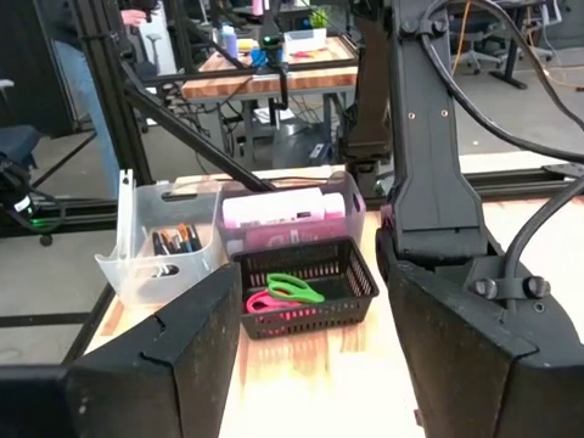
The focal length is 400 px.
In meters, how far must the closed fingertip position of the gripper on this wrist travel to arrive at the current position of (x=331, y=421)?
0.298

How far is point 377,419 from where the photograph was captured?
0.354 meters

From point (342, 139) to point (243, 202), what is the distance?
172 millimetres

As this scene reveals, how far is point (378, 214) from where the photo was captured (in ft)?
2.131

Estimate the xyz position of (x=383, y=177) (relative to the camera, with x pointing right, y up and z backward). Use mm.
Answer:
(151, 70, -657)

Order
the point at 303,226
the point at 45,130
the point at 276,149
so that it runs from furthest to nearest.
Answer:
the point at 45,130
the point at 276,149
the point at 303,226

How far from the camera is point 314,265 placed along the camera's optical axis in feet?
1.678

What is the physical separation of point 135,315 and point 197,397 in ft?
1.532

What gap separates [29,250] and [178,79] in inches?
55.61

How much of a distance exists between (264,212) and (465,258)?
296 millimetres

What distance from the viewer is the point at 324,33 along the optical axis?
176.6 centimetres

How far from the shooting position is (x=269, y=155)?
2.154m

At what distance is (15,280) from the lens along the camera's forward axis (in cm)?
198.6

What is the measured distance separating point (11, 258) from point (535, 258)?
8.217 feet

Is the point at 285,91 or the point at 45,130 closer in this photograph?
the point at 285,91

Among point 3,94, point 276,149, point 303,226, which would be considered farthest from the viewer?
point 3,94

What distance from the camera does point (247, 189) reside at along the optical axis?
0.631 metres

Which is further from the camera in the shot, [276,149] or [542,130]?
[542,130]

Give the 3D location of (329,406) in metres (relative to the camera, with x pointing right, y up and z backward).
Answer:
(0.034, -0.174, -0.368)

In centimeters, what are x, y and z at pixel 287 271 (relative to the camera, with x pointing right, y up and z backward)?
(-0.6, -6.7, -50.9)

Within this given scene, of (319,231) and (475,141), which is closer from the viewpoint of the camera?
(319,231)

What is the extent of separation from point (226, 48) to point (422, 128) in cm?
166.3

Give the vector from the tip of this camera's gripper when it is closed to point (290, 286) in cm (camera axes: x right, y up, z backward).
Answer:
(-1.1, -6.4, -37.2)

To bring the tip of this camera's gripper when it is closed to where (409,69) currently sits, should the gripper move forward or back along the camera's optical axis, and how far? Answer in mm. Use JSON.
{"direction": "forward", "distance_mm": 181}

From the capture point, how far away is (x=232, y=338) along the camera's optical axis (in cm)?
9.3

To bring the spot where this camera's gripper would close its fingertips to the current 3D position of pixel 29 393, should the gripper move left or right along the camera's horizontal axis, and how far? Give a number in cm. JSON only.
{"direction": "left", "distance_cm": 3.1}

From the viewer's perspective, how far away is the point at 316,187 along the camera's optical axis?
1.777ft
